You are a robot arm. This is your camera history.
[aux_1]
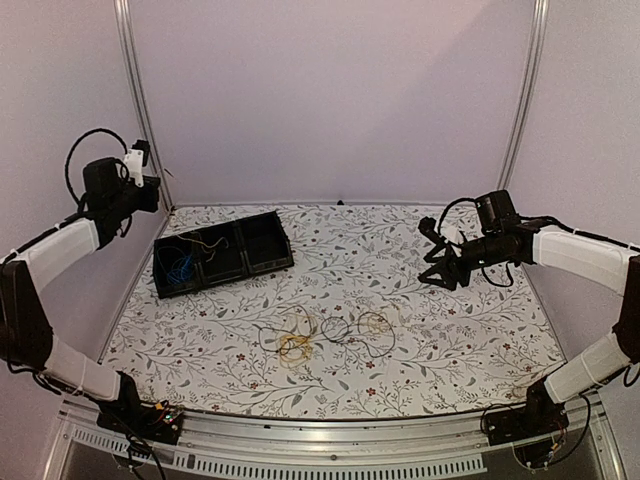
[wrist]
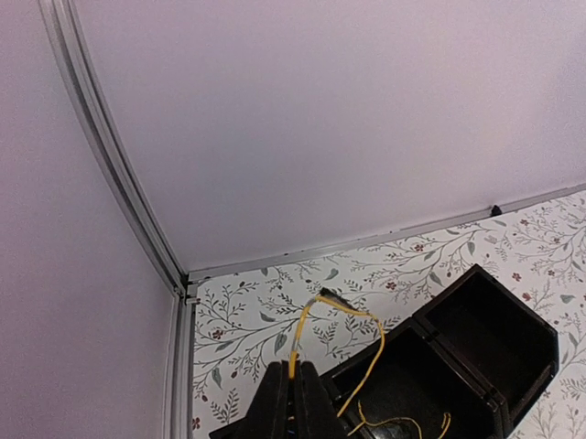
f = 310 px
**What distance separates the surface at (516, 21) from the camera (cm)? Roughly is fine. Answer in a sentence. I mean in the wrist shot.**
The image puts the surface at (516, 21) at a depth of 32 centimeters.

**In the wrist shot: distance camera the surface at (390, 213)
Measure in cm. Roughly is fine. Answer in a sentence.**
In camera coordinates, the surface at (390, 213) has a depth of 51 centimeters.

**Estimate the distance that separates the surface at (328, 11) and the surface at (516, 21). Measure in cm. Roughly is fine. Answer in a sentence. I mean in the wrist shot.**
The Euclidean distance from the surface at (328, 11) to the surface at (516, 21) measures 30 centimeters.

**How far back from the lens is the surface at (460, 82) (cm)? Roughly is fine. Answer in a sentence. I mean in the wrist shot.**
The distance between the lens and the surface at (460, 82) is 38 centimeters.

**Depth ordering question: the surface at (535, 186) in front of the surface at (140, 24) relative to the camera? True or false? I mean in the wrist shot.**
false

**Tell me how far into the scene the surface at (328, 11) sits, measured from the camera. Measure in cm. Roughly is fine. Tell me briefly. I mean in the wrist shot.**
The surface at (328, 11) sits 31 centimeters from the camera.

